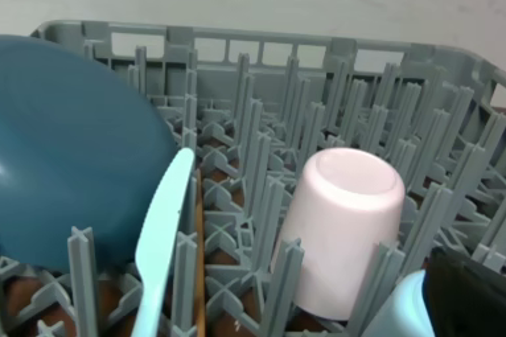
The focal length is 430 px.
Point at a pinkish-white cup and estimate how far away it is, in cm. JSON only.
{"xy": [344, 216], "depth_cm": 23.0}
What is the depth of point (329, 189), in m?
0.234
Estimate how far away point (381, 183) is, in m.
0.238
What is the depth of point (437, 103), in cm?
48.7
